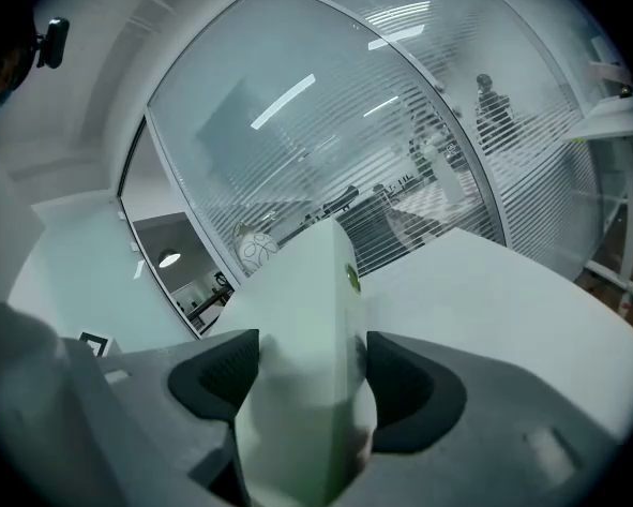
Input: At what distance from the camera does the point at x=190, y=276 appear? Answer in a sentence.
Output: Measured from the camera, the point at x=190, y=276 is 252.1 cm away.
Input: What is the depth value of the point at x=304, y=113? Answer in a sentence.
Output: The distance from the camera to the point at x=304, y=113 is 42.7 cm.
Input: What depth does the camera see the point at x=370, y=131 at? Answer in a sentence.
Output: The distance from the camera to the point at x=370, y=131 is 41.2 cm.
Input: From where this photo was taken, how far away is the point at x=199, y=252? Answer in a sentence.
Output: Seen from the camera, the point at x=199, y=252 lies at a depth of 251.5 cm.
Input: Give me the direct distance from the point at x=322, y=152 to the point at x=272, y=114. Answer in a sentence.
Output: The point at x=272, y=114 lies at a distance from the point at x=322, y=152 of about 23.5 cm.
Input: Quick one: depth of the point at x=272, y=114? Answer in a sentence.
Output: The camera sees the point at x=272, y=114 at a depth of 44.5 cm.
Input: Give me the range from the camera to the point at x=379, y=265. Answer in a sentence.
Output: Along the camera's viewing axis, the point at x=379, y=265 is 54.4 cm out.
